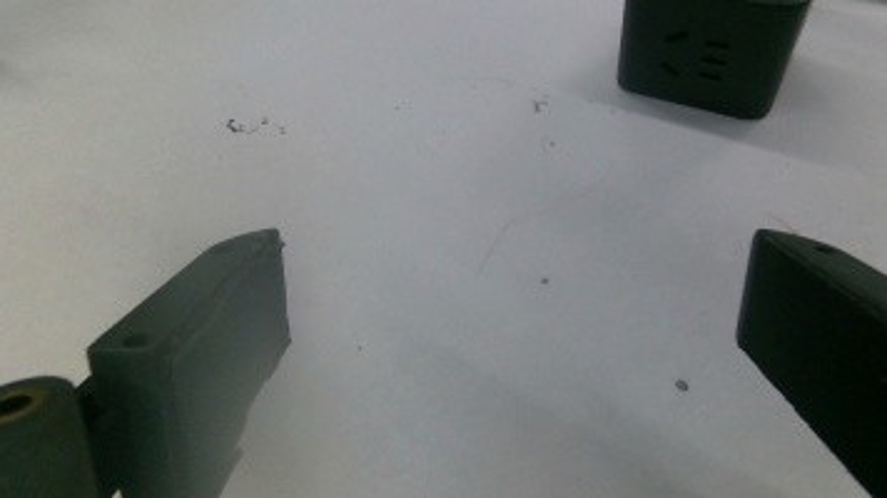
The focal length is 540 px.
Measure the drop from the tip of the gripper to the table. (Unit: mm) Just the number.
45
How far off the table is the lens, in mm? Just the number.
132
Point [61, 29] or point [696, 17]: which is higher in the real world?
point [696, 17]
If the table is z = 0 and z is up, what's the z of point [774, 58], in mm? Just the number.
25
